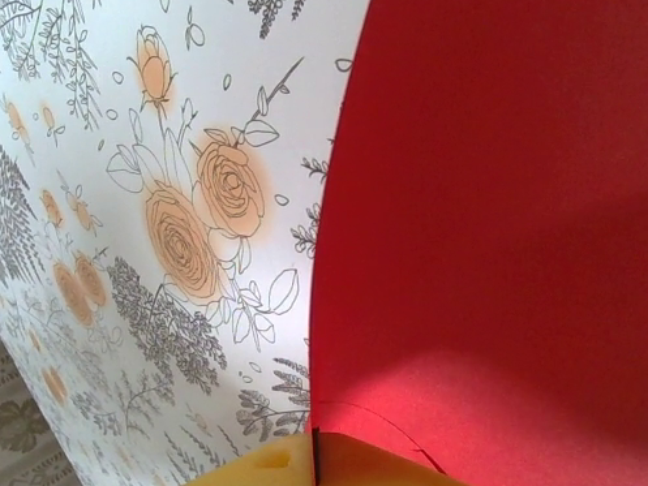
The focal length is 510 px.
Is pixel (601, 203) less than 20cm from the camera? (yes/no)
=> Yes
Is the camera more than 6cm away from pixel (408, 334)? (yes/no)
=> Yes
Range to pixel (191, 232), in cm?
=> 15.8cm
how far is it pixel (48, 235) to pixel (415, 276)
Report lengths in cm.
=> 23.3cm
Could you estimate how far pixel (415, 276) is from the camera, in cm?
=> 10.1cm
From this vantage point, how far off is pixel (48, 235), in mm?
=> 266mm
